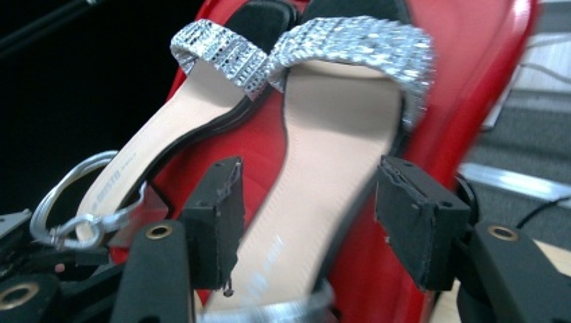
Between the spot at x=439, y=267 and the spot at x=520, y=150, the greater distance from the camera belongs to the spot at x=520, y=150.
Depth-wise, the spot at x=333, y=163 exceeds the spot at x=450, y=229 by 12 cm.
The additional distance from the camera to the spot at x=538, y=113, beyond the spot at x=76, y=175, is 109 cm.
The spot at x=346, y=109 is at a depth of 19 cm.
